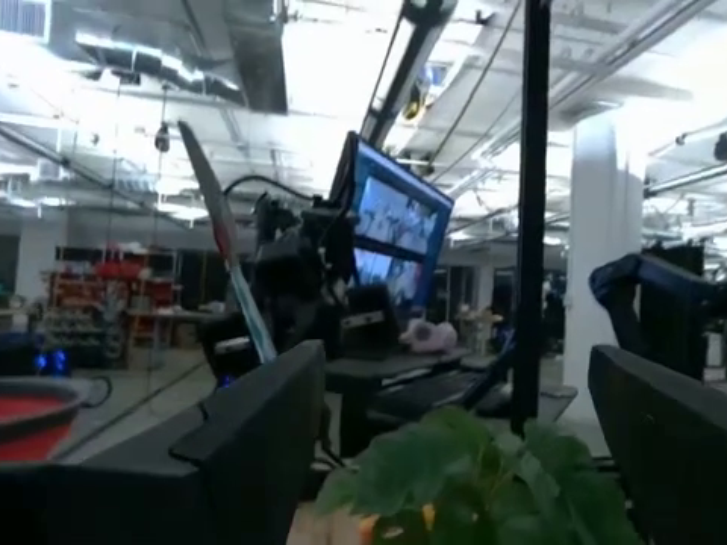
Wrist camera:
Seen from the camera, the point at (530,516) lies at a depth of 254 millimeters.
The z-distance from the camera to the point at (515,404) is 764 millimeters.
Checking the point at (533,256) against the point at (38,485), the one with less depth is the point at (38,485).
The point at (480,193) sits 4616 millimeters from the camera.
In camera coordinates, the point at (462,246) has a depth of 4565 millimeters.
